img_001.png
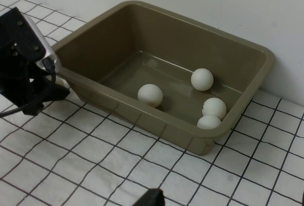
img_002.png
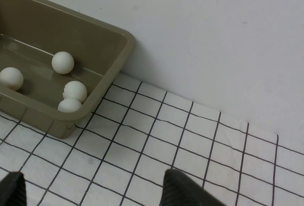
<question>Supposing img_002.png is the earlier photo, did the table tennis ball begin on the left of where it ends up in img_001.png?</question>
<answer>yes</answer>
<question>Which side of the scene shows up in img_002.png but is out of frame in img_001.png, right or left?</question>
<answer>right</answer>
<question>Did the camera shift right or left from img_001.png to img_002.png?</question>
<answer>right</answer>
